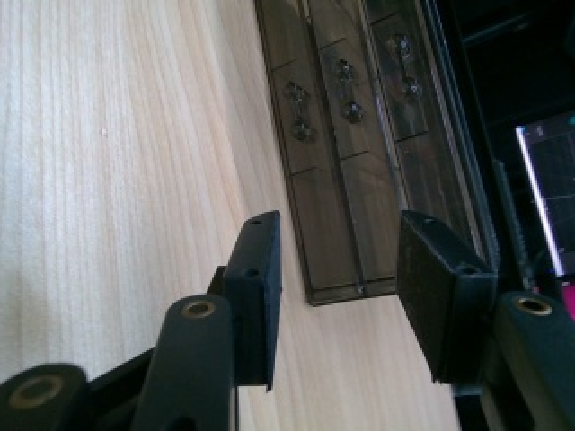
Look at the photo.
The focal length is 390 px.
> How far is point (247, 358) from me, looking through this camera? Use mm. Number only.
76
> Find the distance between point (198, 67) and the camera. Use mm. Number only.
197
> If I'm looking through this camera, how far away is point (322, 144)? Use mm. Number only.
234
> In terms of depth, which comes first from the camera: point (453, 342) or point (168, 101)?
point (453, 342)
